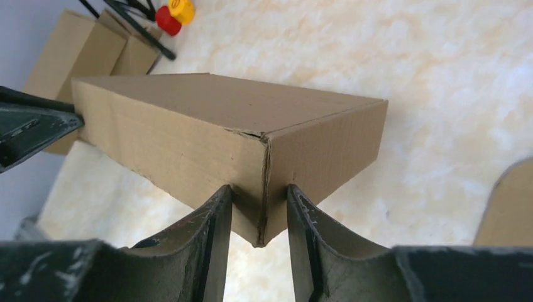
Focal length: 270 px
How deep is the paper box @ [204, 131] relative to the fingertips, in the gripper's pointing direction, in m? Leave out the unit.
0.024

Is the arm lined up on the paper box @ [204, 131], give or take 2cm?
No

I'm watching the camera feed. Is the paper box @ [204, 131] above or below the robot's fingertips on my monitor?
Above

